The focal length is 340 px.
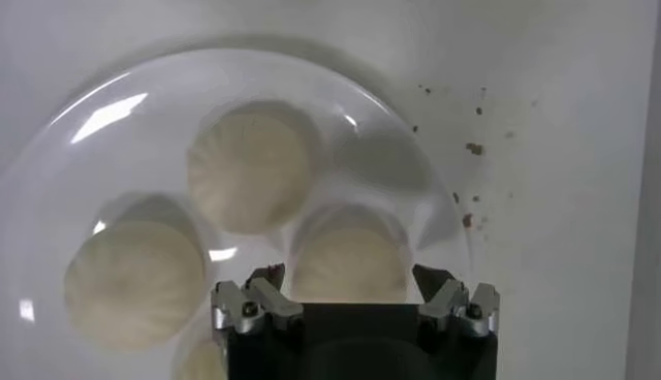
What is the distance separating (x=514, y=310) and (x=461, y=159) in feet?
0.428

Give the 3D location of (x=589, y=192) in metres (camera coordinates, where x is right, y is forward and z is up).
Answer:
(0.210, 0.276, -0.001)

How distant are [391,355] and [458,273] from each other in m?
0.134

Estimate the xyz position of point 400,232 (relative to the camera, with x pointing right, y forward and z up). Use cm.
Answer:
(4.9, 25.1, -3.1)

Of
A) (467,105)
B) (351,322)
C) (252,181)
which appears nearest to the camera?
(351,322)

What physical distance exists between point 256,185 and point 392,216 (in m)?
0.100

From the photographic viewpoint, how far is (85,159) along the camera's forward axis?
0.215 m

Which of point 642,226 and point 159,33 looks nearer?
point 159,33

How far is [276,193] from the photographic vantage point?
225 millimetres

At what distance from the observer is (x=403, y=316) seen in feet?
0.505

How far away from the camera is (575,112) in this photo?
0.898 feet

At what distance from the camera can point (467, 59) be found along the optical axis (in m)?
0.263

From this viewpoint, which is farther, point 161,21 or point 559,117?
point 559,117

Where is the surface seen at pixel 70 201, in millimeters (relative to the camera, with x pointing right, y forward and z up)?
(-172, 218, -7)

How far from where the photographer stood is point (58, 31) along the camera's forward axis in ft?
0.754

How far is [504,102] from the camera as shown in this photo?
26.7cm

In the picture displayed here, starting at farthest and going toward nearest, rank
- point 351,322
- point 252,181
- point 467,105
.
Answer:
point 467,105
point 252,181
point 351,322

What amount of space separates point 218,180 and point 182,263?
0.192ft

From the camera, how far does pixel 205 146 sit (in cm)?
22.2

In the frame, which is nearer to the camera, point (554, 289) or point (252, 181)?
point (252, 181)

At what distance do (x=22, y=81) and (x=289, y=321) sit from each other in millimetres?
247

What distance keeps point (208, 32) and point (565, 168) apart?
0.974 feet

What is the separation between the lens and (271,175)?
0.730 feet
